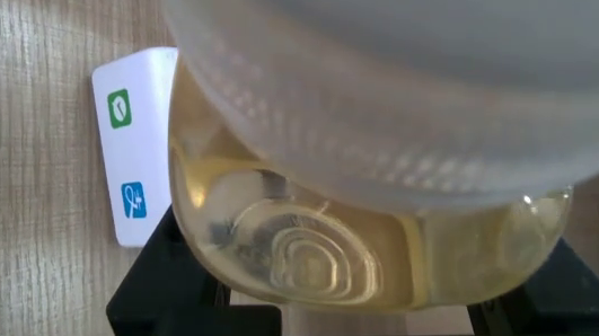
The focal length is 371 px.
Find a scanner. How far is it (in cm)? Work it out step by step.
Pixel: (134, 149)
Opposite edges: (126, 246), (134, 53)
Span in pixels = √((134 − 126)² + (246 − 53)²) = 193 px
Real span ≈ 9.4 cm
Distance = focal length × real span / span in pixels = 371 × 9.4 / 193 = 18.1 cm
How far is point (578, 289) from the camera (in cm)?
6.7
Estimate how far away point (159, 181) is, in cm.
16.9
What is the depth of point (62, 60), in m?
0.183
